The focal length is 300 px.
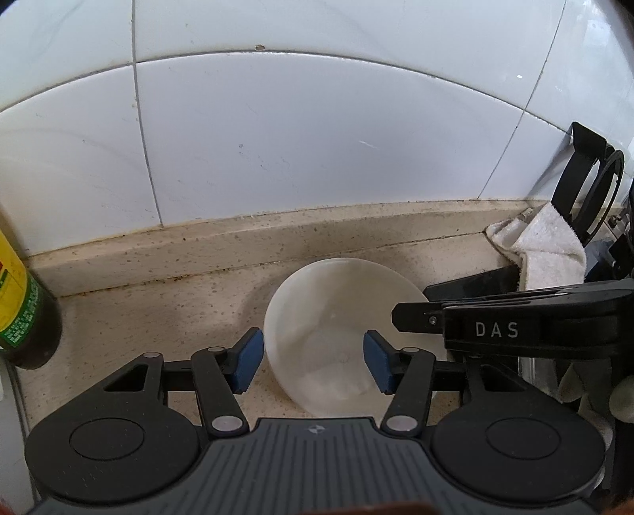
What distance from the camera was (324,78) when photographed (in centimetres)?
15.4

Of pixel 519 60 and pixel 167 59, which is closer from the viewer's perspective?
pixel 167 59

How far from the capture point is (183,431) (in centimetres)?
5.3

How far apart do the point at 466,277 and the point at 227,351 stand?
25.1 cm

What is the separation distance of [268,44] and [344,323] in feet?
0.63

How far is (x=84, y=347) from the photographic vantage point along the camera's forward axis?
6.68 inches

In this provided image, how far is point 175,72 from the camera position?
0.399 feet

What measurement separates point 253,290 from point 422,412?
186 mm

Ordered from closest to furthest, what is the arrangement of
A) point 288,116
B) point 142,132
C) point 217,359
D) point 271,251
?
point 217,359 → point 142,132 → point 288,116 → point 271,251

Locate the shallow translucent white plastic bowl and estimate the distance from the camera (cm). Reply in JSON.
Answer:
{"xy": [337, 317], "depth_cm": 21.6}

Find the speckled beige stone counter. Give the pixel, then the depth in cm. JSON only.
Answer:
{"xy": [167, 317], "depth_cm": 20.2}

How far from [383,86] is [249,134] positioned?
9.4cm

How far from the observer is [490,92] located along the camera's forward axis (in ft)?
0.61

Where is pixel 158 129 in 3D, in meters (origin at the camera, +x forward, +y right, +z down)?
(0.144, -0.092, -0.081)

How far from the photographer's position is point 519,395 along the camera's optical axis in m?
0.06

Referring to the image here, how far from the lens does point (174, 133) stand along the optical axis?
0.493 ft

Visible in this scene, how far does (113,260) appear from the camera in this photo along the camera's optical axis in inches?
7.33

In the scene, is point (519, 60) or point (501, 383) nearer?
point (501, 383)

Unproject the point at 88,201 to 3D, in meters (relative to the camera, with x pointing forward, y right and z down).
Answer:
(0.157, -0.156, -0.044)
